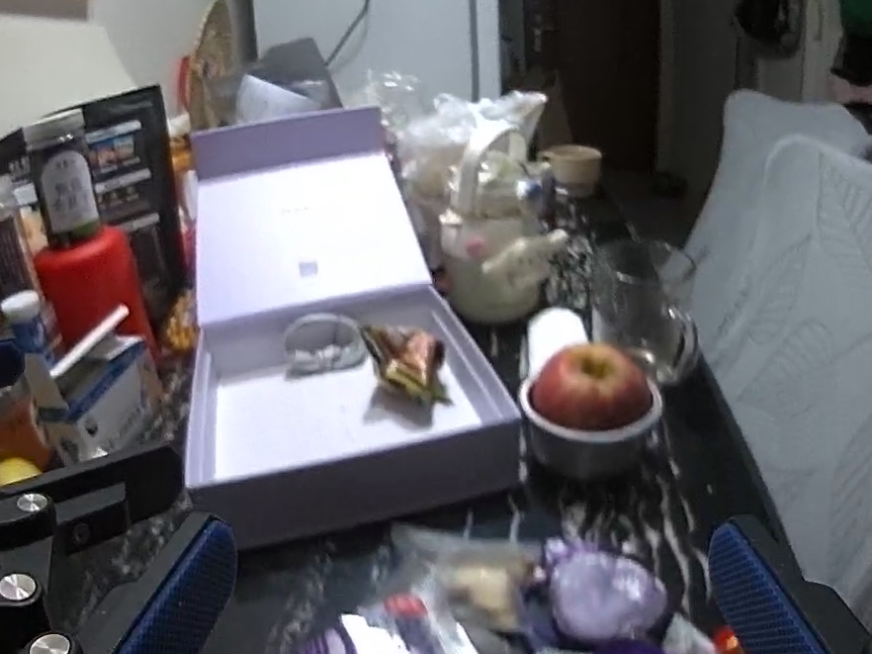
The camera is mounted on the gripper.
(1) If the goal is to get the apple farther from the photo's vertical midline, should I tap its right or left side?
[a] left
[b] right
Solution: a
(2) Stitching this image onto the left end of a panorama, would the lilac box at x=301, y=227 sit nearer the stitch line than the far edge?
[a] no
[b] yes
Solution: a
